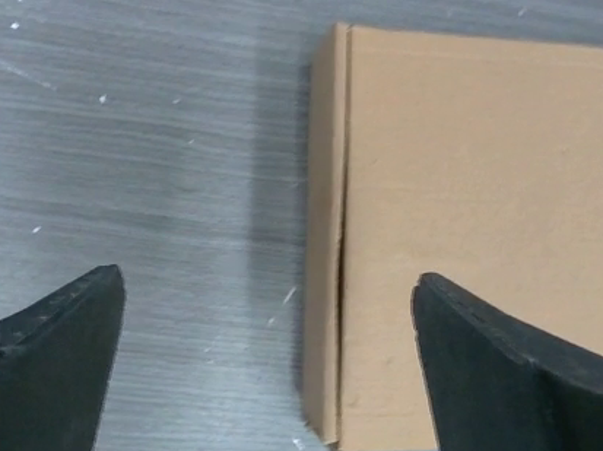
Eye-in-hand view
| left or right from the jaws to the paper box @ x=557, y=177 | Right. |
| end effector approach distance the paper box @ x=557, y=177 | 9.0 cm. |
